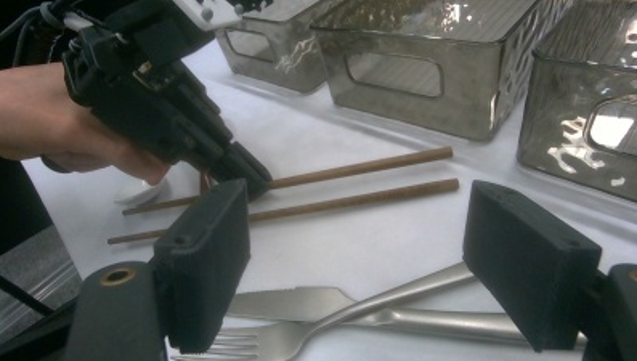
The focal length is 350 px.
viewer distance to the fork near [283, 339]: 18 cm.
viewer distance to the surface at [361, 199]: 24 cm.
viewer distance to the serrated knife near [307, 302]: 19 cm.
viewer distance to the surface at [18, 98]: 20 cm.
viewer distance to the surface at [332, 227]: 23 cm.
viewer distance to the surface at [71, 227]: 30 cm.
